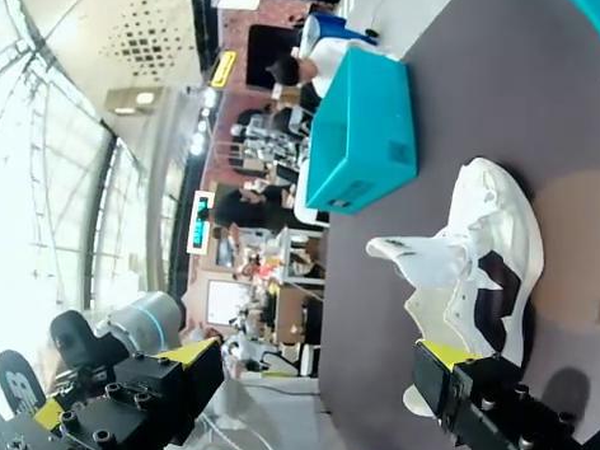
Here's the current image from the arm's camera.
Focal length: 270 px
Operator: Guess how far the surface at (x=256, y=136) is from the lens. Give it in meters. Return JSON.
Robot: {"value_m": 4.77}
Operator: Which one is deeper in the image, the white shoe near (x=478, y=265) or the surface at (x=169, y=95)? Return JSON.
Robot: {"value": "surface at (x=169, y=95)"}
Operator: what is distance of the surface at (x=356, y=244) to the camera
Give it in meters. Return JSON.
Robot: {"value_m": 0.73}
Operator: Tell me how far into the scene the surface at (x=415, y=202) sits, measured from the camera. Give it in meters. Return JSON.
Robot: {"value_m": 0.46}
Operator: From the camera, how far is the surface at (x=352, y=32) (meters)? Return JSON.
Robot: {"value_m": 2.57}
